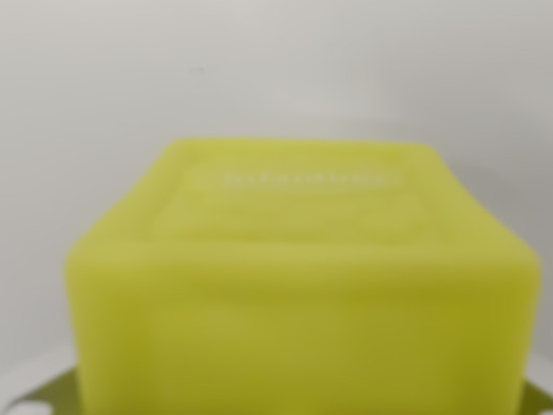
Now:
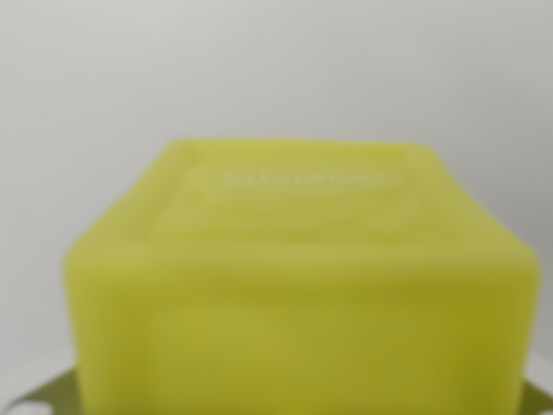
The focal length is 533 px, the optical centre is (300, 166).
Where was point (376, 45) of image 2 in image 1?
[487, 89]
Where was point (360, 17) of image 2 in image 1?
[450, 19]
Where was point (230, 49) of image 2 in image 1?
[127, 98]
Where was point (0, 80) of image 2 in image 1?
out of view
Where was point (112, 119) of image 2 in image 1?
out of view
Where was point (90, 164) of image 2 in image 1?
out of view
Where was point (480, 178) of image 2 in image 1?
out of view
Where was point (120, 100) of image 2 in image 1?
out of view
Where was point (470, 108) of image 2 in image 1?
out of view
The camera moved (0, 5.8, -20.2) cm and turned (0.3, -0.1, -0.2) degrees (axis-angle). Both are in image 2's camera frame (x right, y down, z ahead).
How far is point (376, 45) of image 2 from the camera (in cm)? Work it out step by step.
In image 1: (487, 89)
Lens distortion: small
Without the rotation = (487, 89) rotated by (-0.3, 0.1, 0.2) degrees = (488, 92)
Parallax in x = 488 − 376 = 112 px
Pixels from centre = 488 − 300 = 188 px
Depth = (focal length × move right − pixels from centre × move ahead) / parallax = (533 × 0 − 188 × (-20.2)) / 112 = (0 − (-3797.6)) / 112 = 3797.6 / 112 = 33.9 cm
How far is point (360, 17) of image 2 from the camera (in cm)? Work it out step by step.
In image 1: (450, 19)
Lens distortion: small
Without the rotation = (450, 19) rotated by (-0.3, 0.1, 0.2) degrees = (451, 22)
Parallax in x = 451 − 360 = 91 px
Pixels from centre = 451 − 300 = 151 px
Depth = (focal length × move right − pixels from centre × move ahead) / parallax = (533 × 0 − 151 × (-20.2)) / 91 = (0 − (-3050.2)) / 91 = 3050.2 / 91 = 33.5 cm
